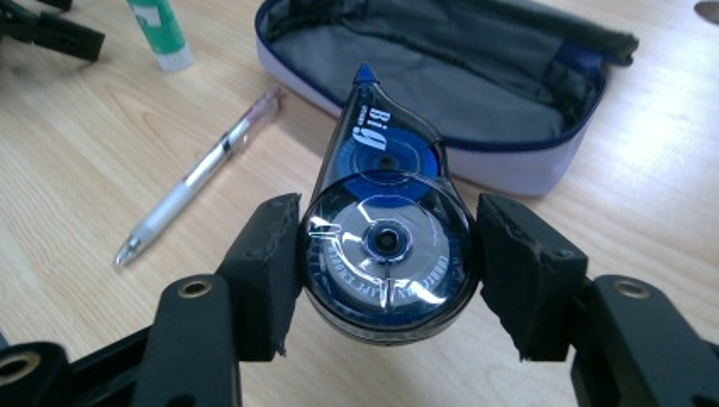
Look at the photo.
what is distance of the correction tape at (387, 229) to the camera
Depth: 89 mm.
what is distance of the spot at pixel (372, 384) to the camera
Depth: 157 mm.
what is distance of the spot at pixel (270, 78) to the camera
Depth: 274 mm.
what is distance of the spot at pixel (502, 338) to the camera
Depth: 166 mm.
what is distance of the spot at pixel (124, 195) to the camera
Depth: 216 mm.
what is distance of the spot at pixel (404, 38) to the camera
Depth: 278 mm.
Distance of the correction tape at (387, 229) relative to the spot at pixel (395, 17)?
Best guess: 246 mm.
